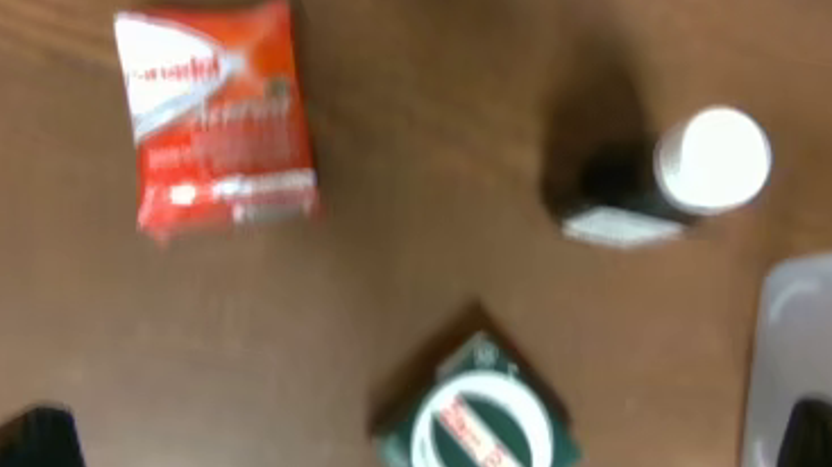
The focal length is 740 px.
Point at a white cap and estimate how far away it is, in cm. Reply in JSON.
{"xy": [712, 153], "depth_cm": 23.7}
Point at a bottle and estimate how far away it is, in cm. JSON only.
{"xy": [663, 184], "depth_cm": 25.2}
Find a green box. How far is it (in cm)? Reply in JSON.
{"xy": [481, 449], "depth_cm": 29.0}
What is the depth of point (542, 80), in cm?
35.3
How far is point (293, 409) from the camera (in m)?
0.308
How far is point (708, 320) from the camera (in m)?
0.344
